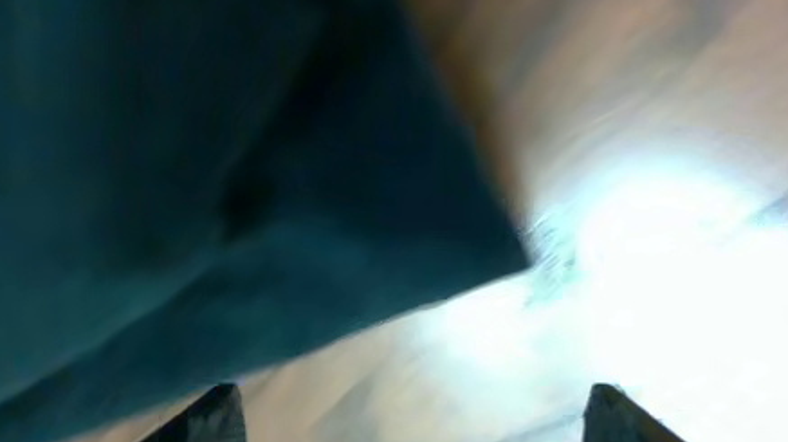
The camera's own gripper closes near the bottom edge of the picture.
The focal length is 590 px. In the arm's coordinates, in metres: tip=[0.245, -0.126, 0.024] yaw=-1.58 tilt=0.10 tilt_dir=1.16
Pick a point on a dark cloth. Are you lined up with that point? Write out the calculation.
Dark cloth: at (163, 186)
Where the gripper would land: (428, 312)
Offset right in the picture ≈ -0.054 m
Offset up in the picture ≈ 0.029 m
Picture right, in the arm's axes = (cos(yaw), sin(yaw)) = (cos(-1.58), sin(-1.58)) = (-0.009, -1.000)
Picture up, in the arm's axes = (-sin(yaw), cos(yaw)) = (1.000, -0.009)
Move = offset right × picture right + offset up × picture up = -0.054 × (-0.009, -1.000) + 0.029 × (1.000, -0.009) = (0.029, 0.054) m
New position = tip + move = (0.245, -0.126) + (0.029, 0.054) = (0.274, -0.072) m
Distance to move = √(0.029² + 0.054²) = 0.061 m
Lined up (within 0.02 m)? 0.061 ≥ 0.02, so no
